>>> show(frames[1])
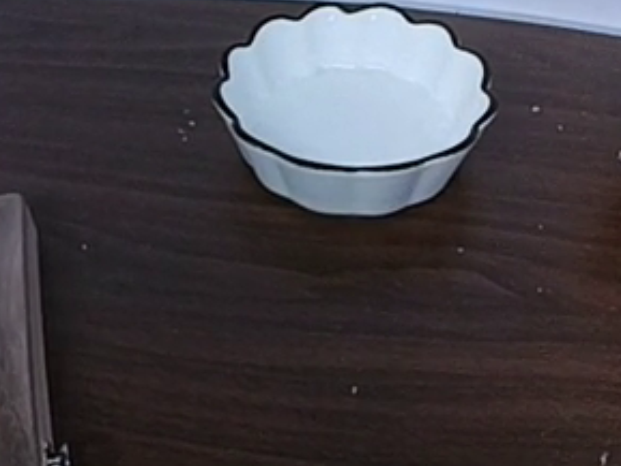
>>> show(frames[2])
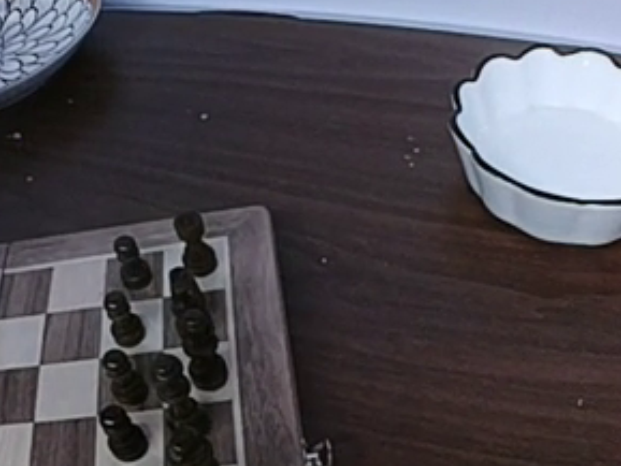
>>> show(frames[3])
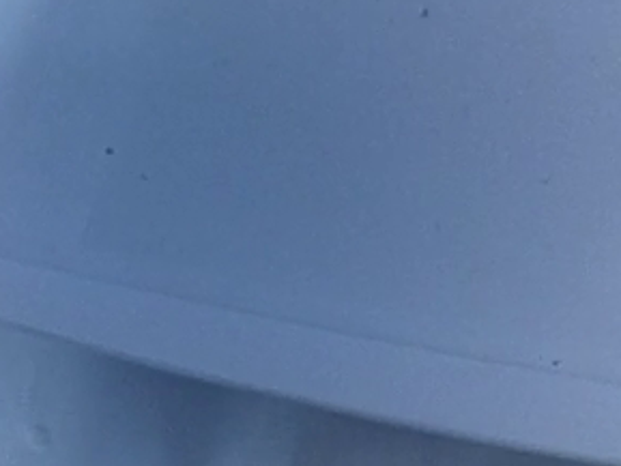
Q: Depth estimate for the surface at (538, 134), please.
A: It's about 9.5 centimetres away.
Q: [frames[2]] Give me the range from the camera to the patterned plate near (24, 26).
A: Looks like 58.2 centimetres.
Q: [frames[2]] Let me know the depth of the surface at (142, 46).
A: Close to 55.7 centimetres.
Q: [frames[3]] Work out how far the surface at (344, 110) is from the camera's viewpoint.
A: The depth is 10.1 centimetres.
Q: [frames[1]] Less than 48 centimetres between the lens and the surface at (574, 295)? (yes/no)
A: Yes
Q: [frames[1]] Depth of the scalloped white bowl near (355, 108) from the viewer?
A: Around 40.0 centimetres.
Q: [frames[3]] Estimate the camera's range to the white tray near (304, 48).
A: Roughly 10.3 centimetres from the viewpoint.
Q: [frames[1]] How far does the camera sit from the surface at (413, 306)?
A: Looks like 32.1 centimetres.
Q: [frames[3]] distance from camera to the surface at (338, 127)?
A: The depth is 10.2 centimetres.
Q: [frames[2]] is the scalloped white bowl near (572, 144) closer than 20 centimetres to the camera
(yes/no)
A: No
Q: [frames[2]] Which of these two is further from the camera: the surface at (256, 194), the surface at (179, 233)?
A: Farther: the surface at (256, 194)
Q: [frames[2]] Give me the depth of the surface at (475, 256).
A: Close to 37.3 centimetres.
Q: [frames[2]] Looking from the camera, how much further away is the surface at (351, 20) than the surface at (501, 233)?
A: That's about 19.8 centimetres.
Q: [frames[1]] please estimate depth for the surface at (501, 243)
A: About 34.6 centimetres from the camera.
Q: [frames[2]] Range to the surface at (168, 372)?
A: About 25.8 centimetres from the camera.
